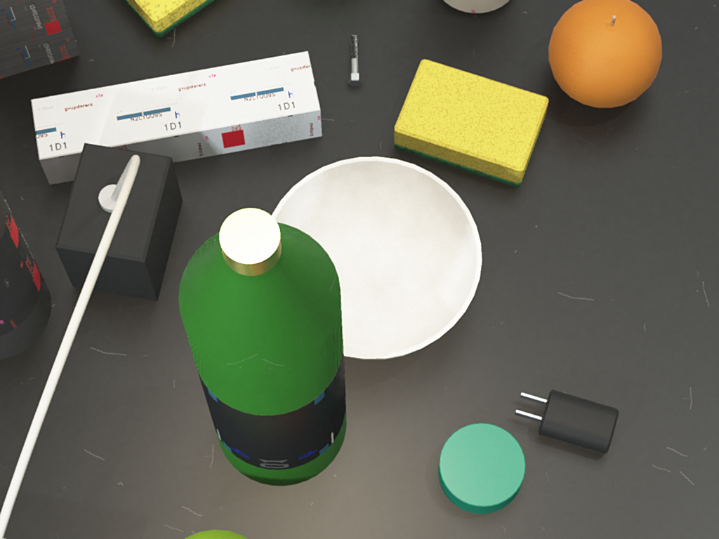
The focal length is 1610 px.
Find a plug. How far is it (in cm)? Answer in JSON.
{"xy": [575, 420], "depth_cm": 106.5}
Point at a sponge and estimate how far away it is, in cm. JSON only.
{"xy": [470, 123], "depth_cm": 114.3}
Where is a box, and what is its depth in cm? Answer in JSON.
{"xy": [182, 114], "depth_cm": 113.3}
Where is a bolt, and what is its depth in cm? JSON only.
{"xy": [354, 74], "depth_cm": 118.2}
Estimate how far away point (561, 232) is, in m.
1.142
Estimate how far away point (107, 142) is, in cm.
112.5
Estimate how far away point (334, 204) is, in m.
1.129
